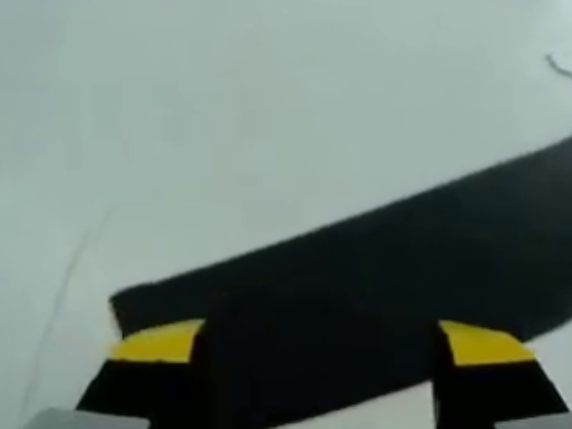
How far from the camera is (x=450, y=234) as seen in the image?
23.7 centimetres

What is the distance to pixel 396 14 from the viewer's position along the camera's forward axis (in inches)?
17.37

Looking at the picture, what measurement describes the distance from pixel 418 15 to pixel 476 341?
47.7 centimetres

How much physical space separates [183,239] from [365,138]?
15.2 cm

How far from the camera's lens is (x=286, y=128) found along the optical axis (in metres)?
0.284

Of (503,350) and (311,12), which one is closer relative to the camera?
(503,350)

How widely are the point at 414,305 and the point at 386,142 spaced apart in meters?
0.133

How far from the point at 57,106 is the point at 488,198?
33.7 centimetres

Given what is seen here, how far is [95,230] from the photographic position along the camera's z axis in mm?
216

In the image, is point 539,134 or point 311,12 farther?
point 311,12

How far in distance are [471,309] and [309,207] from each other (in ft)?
0.373

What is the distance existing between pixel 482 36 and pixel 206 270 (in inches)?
18.13

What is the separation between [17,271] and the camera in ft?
0.625

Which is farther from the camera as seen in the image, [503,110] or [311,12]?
[311,12]

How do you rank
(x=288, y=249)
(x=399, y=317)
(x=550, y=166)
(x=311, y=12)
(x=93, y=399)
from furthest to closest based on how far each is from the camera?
1. (x=311, y=12)
2. (x=550, y=166)
3. (x=288, y=249)
4. (x=399, y=317)
5. (x=93, y=399)

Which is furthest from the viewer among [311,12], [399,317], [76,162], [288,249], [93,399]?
[311,12]

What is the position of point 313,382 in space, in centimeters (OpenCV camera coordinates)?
(1.1, 8.0, 17.7)

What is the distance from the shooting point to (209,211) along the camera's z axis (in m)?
0.234

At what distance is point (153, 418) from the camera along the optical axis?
0.073 metres

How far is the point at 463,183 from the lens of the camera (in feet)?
0.877

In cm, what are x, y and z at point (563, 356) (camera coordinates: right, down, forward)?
(16.3, 9.3, 18.8)

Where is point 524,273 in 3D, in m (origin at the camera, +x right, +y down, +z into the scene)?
(0.149, 0.042, 0.221)

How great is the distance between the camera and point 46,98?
28.0cm
